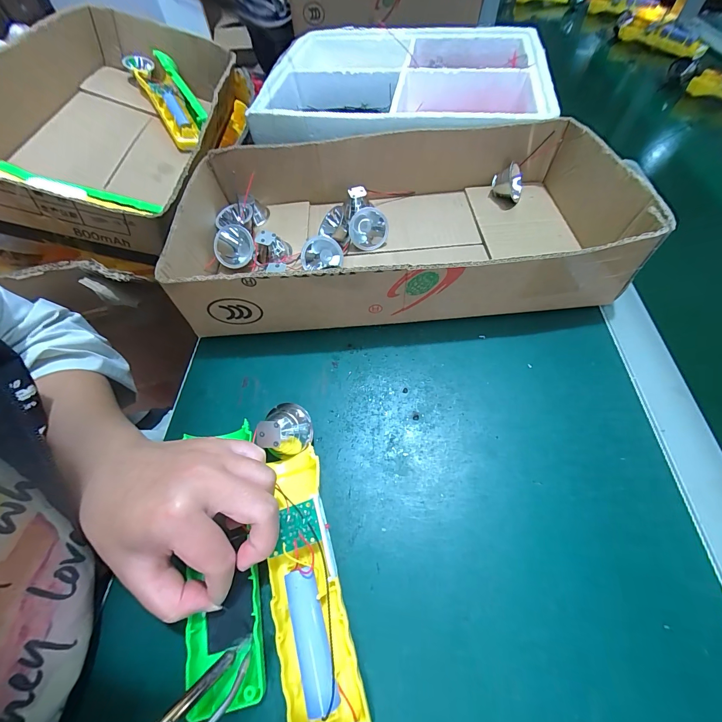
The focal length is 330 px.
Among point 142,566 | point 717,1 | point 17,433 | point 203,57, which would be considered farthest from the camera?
point 717,1

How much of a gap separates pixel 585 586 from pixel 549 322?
0.708 feet

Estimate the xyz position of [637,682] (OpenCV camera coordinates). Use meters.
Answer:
(0.156, 0.182, 0.186)

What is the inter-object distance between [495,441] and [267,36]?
1465 millimetres

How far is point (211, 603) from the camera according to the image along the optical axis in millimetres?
197

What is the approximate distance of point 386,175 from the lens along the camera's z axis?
0.401 m

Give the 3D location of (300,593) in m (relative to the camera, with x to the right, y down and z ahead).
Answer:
(-0.036, 0.137, 0.193)

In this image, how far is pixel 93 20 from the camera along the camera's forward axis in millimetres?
482

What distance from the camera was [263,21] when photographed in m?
1.061

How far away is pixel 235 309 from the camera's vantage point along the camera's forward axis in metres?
0.292

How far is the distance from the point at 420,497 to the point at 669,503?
175mm

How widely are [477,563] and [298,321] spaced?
0.789 feet

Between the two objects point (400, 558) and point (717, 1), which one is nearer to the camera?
point (400, 558)

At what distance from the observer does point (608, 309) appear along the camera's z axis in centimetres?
32.0

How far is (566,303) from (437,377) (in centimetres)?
14.5

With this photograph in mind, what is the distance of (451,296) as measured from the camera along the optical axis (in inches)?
11.60

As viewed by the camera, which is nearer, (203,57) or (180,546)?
(180,546)

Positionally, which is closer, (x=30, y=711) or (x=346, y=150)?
(x=30, y=711)

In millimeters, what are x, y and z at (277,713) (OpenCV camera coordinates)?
(-48, 203, 190)

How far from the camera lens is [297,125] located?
42.2cm

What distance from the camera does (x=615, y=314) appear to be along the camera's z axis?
0.313 metres

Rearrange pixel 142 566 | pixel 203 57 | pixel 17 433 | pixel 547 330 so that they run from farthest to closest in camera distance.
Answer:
1. pixel 203 57
2. pixel 547 330
3. pixel 142 566
4. pixel 17 433

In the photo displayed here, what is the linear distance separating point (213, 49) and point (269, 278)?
50.0 cm
